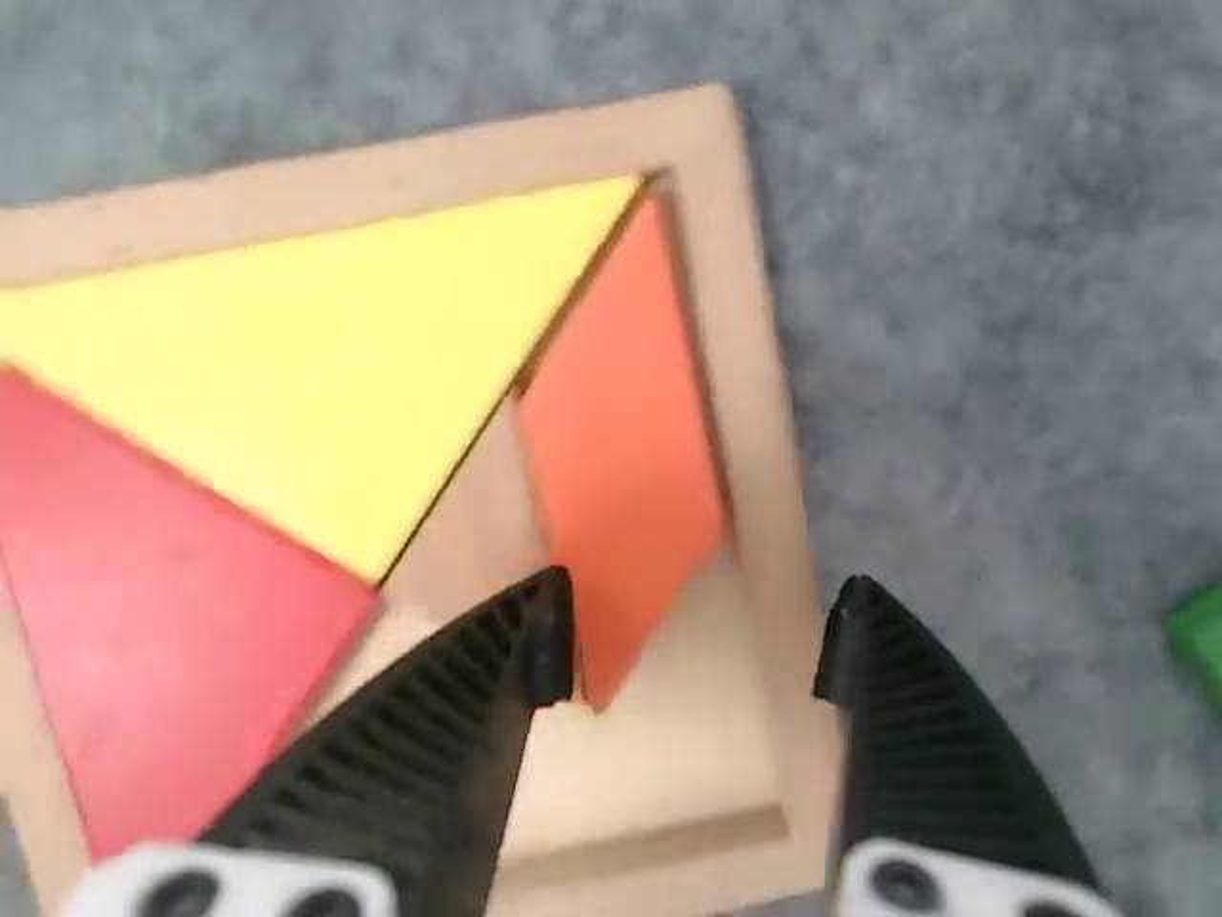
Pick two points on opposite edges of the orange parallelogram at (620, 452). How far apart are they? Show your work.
Real span ≈ 2.7 cm
Edges: (529, 470), (713, 434)
Span in the image = √((713 − 529)² + (470 − 434)²) = 187 px
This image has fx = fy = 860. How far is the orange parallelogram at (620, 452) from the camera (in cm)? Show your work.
Depth = focal length × real span / span in the image = 860 × 2.7 / 187 = 12.4 cm
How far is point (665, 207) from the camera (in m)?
0.12
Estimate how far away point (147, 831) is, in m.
0.12
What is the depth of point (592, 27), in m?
0.12
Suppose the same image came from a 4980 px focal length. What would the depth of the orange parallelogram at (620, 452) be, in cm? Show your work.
Depth = focal length × real span / span in the image = 4980 × 2.7 / 187 = 71.9 cm
